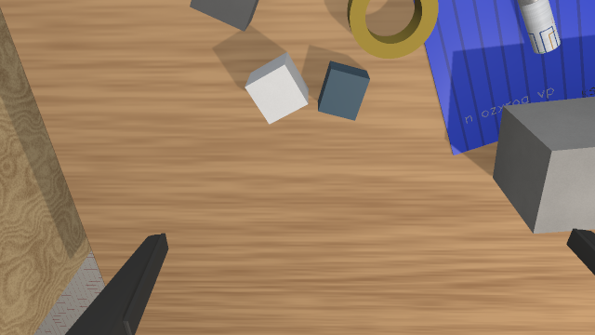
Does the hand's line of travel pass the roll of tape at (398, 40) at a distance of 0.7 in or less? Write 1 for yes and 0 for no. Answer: 0
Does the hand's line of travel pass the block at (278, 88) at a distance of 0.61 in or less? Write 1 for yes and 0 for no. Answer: 0
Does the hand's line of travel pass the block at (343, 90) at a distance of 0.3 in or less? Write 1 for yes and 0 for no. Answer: 0
